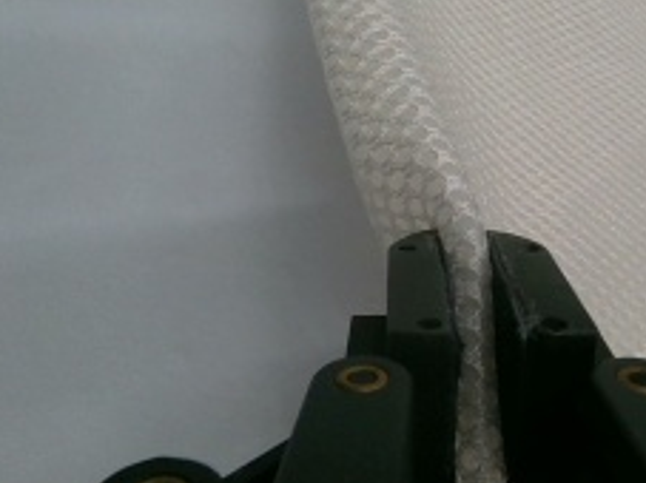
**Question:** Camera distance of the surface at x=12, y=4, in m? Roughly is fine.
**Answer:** 0.17 meters

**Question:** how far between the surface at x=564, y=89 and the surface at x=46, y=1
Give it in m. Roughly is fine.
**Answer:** 0.15 meters

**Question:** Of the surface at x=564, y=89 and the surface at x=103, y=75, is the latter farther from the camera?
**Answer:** nope

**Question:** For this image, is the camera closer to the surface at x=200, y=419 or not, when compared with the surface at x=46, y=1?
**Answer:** yep

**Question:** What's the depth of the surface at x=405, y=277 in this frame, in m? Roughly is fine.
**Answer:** 0.09 meters

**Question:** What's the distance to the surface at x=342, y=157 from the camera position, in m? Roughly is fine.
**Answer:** 0.18 meters

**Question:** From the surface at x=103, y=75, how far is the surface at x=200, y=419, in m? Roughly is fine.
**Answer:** 0.09 meters

